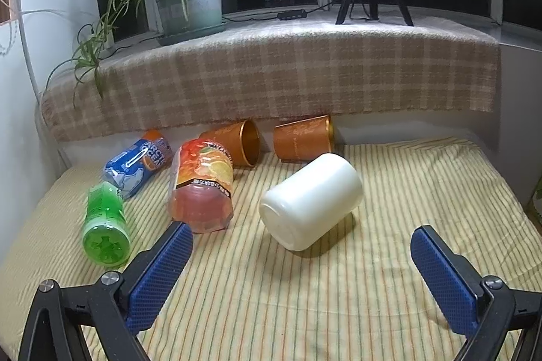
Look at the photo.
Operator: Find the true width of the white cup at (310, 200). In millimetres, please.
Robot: 69 millimetres.
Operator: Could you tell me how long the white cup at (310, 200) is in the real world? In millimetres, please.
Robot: 112 millimetres.
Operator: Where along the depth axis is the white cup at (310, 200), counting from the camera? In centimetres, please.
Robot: 24.5 centimetres.
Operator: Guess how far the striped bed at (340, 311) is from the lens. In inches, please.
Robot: 8.0 inches.
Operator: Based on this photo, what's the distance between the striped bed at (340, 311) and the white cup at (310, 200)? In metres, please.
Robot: 0.110 metres.
